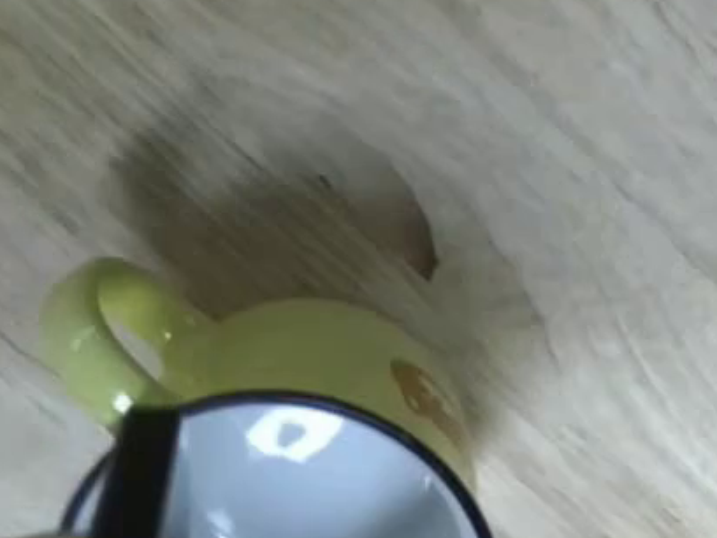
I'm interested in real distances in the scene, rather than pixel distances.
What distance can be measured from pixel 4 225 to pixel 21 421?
56 mm

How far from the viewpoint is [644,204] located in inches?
12.87

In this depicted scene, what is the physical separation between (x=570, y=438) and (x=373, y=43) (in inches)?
4.59

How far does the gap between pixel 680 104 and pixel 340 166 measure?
85mm

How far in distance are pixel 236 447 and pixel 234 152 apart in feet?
0.258

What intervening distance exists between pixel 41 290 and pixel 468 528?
0.141m

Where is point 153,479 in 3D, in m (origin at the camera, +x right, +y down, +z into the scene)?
(-0.022, 0.022, 0.134)

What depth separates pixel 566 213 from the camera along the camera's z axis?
0.328 m

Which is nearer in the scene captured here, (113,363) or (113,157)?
(113,363)

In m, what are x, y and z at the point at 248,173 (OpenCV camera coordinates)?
(-0.028, -0.024, 0.330)

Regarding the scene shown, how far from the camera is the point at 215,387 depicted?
264 mm

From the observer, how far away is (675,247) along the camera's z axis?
32.9 centimetres

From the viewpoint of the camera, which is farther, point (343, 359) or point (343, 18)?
point (343, 18)

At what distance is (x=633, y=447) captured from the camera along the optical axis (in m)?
0.345

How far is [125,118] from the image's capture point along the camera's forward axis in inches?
12.89

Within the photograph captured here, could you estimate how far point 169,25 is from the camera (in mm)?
321

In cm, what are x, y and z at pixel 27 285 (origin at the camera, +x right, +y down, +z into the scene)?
(-8.9, 0.5, 34.2)

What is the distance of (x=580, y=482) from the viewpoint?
1.143 feet

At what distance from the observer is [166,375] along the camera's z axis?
11.28 inches

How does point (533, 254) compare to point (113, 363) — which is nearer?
point (113, 363)

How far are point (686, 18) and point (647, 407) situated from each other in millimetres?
100
